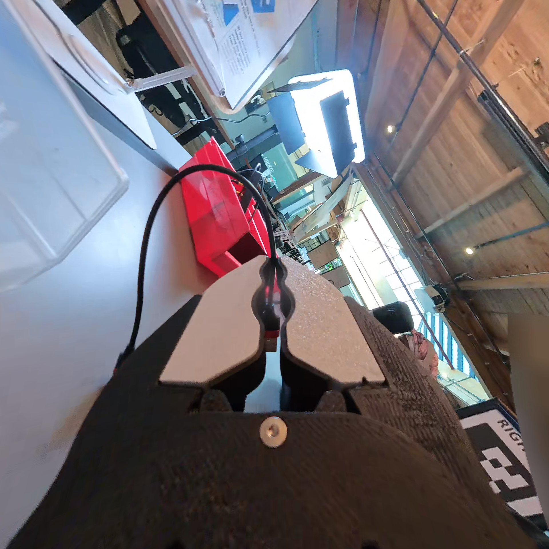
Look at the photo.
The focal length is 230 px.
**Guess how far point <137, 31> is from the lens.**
136.7 cm

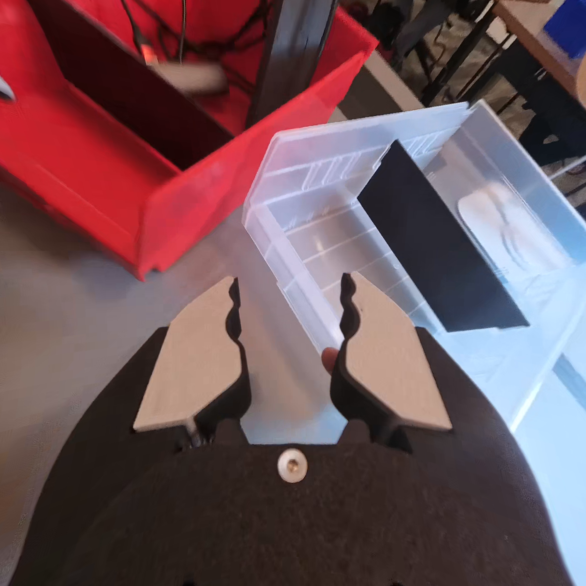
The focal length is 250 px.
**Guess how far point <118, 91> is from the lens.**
19.7 cm

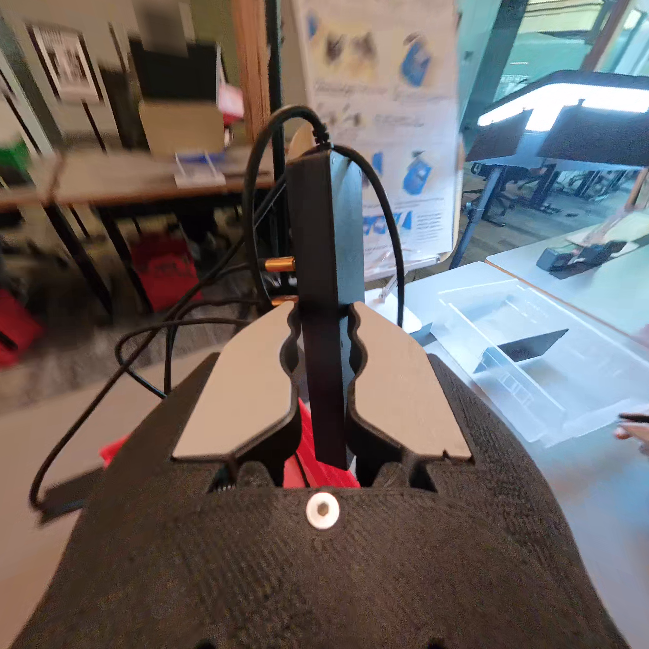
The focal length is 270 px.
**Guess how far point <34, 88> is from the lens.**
345.6 cm

